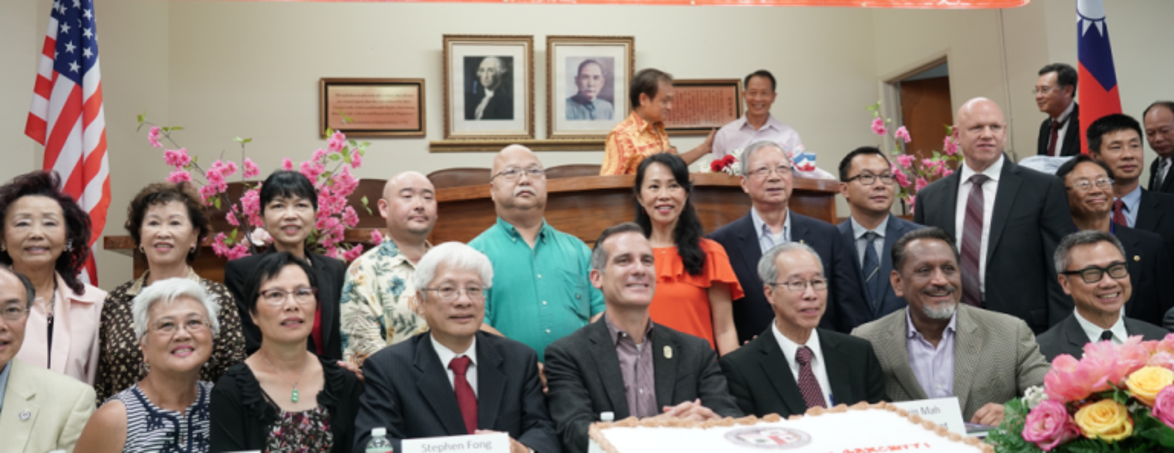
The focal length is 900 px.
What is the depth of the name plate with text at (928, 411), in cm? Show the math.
Edge pixels: (893, 402), (966, 435)
Real size ≈ 20.8 cm
Apparent size = sqrt((966 - 893)^2 + (435 - 402)^2) = 80 px
Distance = focal length * real size / apparent size = 900 * 20.8 / 80 = 234.0 cm
